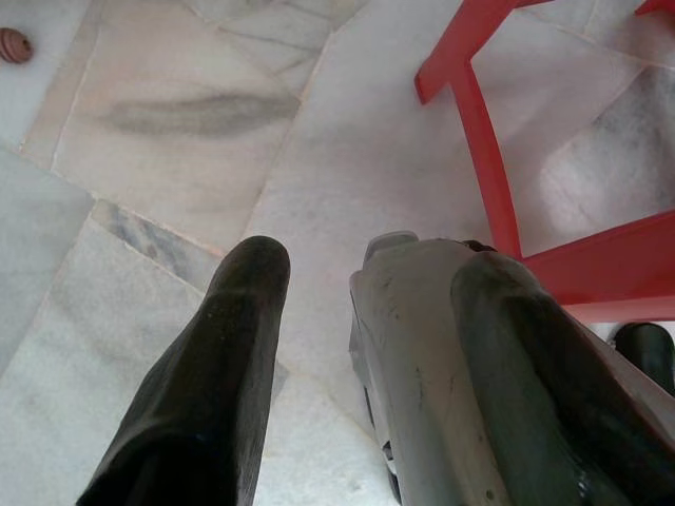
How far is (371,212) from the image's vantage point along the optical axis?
0.55 m

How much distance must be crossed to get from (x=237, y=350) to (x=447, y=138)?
53.1 cm

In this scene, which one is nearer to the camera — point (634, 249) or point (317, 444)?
point (634, 249)

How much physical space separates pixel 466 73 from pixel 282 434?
0.46 m

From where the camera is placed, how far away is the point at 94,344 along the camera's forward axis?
561 mm

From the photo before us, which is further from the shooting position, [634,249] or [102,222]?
[102,222]

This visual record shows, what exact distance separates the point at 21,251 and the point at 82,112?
0.665 feet

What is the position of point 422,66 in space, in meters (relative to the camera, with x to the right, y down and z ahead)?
(0.104, -0.229, 0.528)

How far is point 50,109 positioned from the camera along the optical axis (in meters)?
0.58

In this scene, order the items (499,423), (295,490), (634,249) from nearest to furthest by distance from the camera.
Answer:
1. (499,423)
2. (634,249)
3. (295,490)

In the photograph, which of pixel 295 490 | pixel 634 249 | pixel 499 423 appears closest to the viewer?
pixel 499 423

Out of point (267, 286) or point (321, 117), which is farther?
point (321, 117)

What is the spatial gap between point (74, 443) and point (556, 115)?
2.460 feet

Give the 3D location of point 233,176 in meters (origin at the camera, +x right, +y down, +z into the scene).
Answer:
(-0.136, -0.099, 0.560)

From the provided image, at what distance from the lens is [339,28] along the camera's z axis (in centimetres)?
56.4

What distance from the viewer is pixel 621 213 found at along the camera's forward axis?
1.769 ft

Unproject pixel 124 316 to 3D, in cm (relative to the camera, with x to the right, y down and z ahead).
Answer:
(-27.8, 8.3, 56.0)

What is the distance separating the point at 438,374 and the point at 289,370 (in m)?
0.47

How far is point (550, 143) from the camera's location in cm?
54.7

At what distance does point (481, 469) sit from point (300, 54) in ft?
1.89

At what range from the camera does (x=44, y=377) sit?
1.843ft

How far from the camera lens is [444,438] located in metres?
0.09

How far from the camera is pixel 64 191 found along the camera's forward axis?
1.878ft
